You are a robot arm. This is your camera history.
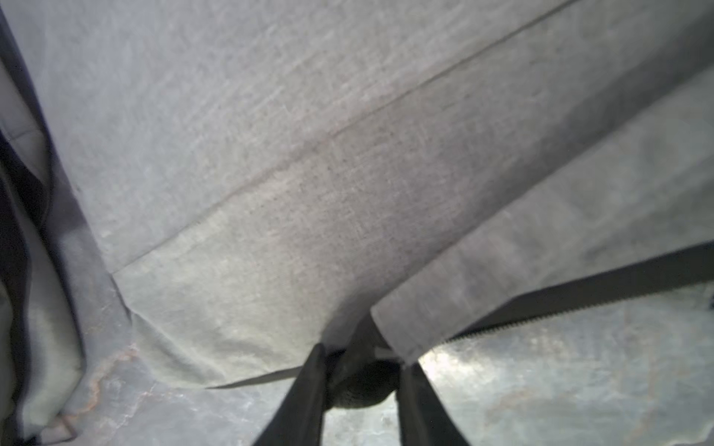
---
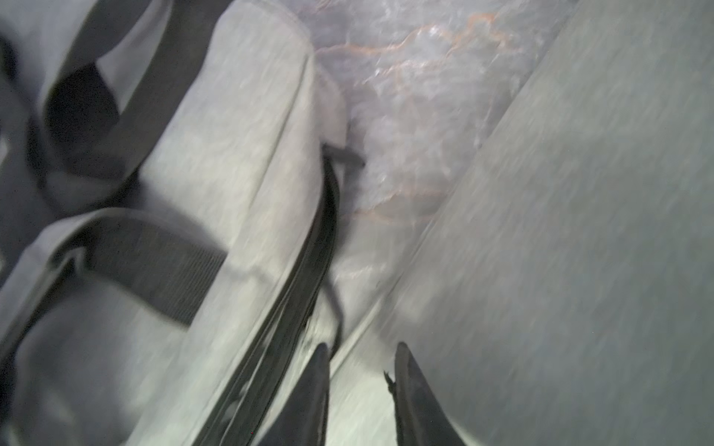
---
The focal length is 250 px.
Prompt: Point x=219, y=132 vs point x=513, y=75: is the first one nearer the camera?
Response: Yes.

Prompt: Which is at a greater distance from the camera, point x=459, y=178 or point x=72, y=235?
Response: Point x=459, y=178.

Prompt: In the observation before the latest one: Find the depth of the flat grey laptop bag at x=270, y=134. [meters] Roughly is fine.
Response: 0.09m.

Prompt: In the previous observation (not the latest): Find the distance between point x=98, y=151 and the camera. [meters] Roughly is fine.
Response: 0.12m.

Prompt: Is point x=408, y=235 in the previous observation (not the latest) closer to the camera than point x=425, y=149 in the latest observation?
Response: Yes.

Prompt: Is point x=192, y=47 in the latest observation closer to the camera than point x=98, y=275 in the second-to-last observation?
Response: Yes.

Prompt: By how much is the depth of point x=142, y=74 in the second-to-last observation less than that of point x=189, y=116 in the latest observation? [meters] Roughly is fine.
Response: 0.02m.

